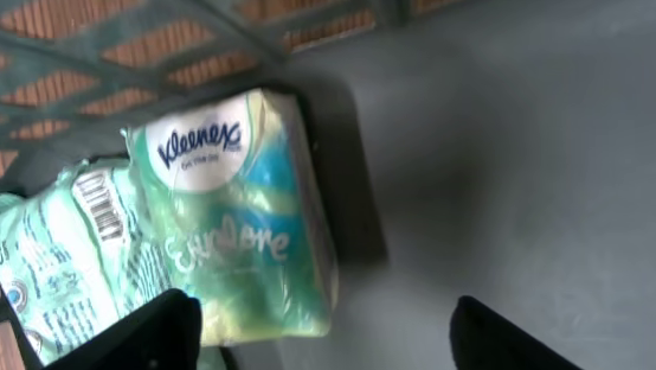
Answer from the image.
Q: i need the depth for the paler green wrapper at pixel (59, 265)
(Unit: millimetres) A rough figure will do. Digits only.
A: 140
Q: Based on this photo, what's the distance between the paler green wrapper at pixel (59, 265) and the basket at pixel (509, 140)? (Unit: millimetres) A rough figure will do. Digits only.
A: 162
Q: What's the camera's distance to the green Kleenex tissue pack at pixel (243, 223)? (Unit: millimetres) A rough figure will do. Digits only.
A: 111
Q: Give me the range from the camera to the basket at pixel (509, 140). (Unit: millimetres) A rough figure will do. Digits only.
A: 117
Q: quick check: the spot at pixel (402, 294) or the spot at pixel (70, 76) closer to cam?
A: spot at pixel (70, 76)
